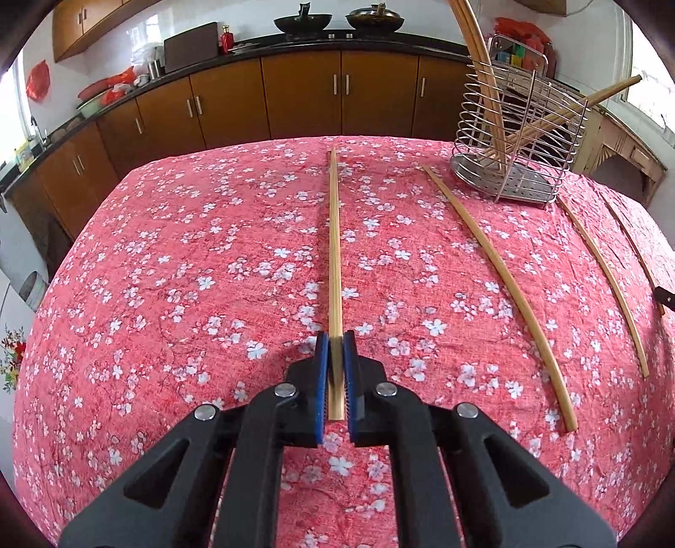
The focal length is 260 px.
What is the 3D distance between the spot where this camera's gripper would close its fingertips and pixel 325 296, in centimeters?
3.0

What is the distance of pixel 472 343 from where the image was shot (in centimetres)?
12.7

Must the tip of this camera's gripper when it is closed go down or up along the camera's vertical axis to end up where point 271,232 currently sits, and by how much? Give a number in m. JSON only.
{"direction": "up", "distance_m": 0.065}

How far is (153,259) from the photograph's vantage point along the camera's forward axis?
0.170 meters

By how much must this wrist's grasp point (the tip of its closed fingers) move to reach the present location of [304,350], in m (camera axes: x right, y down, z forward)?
(-0.016, 0.004, -0.003)

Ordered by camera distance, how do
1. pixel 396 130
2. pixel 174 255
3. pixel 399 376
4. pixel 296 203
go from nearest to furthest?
1. pixel 399 376
2. pixel 174 255
3. pixel 296 203
4. pixel 396 130

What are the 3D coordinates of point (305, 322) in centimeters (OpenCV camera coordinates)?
(-1.7, 2.6, 13.8)

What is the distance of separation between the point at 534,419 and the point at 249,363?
159 mm

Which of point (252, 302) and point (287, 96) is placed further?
point (287, 96)

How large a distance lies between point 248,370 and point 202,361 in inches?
1.11

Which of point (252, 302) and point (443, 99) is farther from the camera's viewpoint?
point (443, 99)

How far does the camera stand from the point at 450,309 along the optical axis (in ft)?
0.464

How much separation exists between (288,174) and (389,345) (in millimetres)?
187

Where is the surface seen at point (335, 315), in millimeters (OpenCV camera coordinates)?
(-1, 22, 137)

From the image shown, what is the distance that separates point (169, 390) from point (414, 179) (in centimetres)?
25.7

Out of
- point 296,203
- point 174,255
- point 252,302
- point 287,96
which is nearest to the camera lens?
point 252,302

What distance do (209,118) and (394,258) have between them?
1.396 metres

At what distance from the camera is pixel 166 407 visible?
10.3cm

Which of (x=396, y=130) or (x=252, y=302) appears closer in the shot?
(x=252, y=302)

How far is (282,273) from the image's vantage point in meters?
0.160

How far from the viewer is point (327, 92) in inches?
40.76

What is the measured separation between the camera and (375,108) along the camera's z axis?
1.115m

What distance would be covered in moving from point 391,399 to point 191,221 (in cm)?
20.8

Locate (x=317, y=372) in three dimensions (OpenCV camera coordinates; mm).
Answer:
(-7, 35, 89)

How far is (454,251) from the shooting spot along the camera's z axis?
0.171 metres

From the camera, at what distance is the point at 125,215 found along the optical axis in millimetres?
211

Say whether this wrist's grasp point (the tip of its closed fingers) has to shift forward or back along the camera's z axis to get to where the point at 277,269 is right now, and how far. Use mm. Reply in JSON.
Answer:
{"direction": "forward", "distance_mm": 32}
